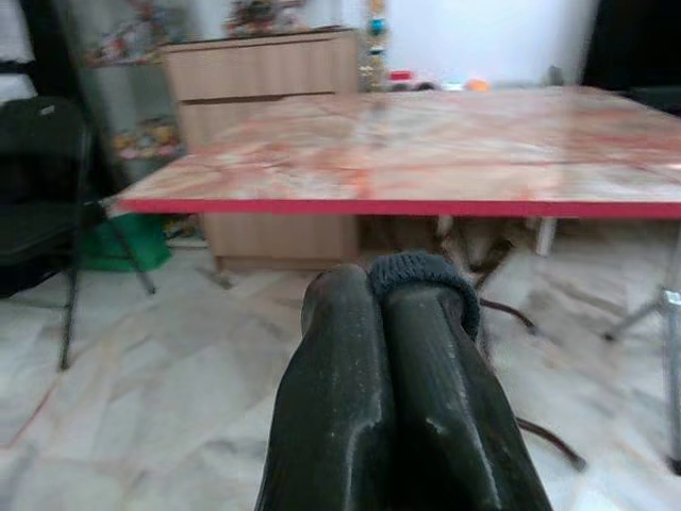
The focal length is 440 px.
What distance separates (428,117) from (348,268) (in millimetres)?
853

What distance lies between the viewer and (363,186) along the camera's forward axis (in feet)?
1.786

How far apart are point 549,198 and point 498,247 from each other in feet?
1.152

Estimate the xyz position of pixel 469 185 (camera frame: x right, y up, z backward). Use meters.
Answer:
(0.154, 0.081, -0.524)

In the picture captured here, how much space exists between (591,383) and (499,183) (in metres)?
0.853

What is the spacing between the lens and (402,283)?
0.086 meters

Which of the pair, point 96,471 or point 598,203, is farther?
point 96,471

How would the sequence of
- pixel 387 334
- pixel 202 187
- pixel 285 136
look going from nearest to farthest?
1. pixel 387 334
2. pixel 202 187
3. pixel 285 136

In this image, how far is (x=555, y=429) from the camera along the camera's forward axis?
99.9 cm

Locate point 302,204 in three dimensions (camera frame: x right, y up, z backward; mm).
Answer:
(-49, 57, -521)

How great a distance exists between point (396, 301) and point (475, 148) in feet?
2.100

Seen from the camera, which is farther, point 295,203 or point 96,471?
point 96,471

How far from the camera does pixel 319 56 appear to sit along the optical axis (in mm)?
1263

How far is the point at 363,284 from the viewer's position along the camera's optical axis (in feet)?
0.282

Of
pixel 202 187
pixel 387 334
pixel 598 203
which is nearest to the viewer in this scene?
pixel 387 334

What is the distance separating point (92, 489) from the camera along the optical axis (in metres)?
0.923

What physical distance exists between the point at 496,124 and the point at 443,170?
0.315m

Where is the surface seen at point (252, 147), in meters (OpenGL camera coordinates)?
(-0.161, 0.187, -0.768)

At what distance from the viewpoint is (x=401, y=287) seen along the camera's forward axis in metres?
0.084

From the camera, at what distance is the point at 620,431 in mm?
984

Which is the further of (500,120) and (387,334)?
(500,120)

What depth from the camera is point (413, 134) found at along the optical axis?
0.770 m

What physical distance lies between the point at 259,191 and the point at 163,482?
74.5 cm
